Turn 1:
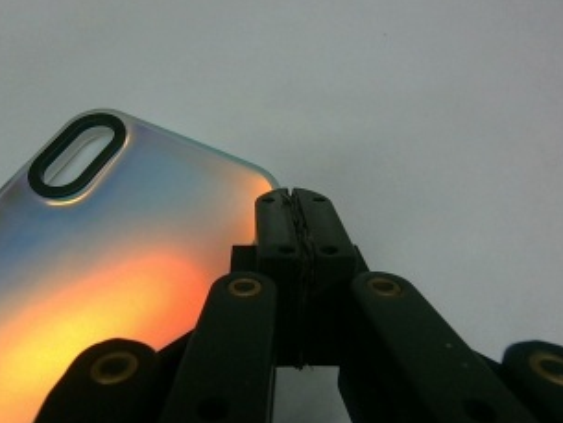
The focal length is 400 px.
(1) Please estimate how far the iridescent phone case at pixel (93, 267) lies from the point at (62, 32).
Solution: 10.6cm
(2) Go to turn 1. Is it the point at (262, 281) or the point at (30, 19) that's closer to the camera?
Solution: The point at (262, 281)
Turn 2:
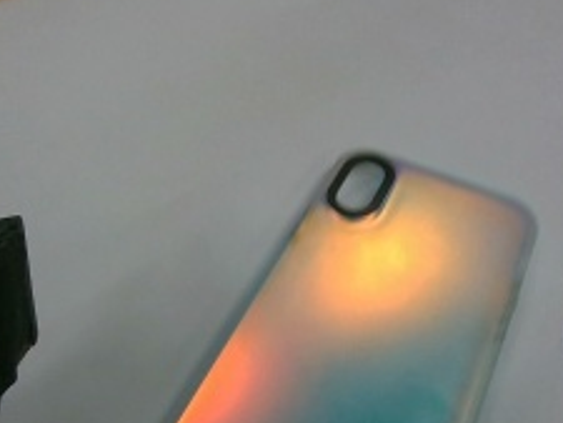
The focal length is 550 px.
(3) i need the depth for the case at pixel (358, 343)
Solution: 17.6cm
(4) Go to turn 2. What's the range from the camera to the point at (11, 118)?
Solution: 23.1cm
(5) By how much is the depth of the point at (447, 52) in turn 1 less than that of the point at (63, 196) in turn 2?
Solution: 5.5cm
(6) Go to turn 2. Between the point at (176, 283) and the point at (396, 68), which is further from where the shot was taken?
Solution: The point at (396, 68)
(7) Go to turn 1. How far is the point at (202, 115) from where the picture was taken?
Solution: 13.7cm
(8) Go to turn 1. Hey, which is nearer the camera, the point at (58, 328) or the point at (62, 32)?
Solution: The point at (58, 328)
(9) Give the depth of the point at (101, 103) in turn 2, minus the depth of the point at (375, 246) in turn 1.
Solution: 12.2cm
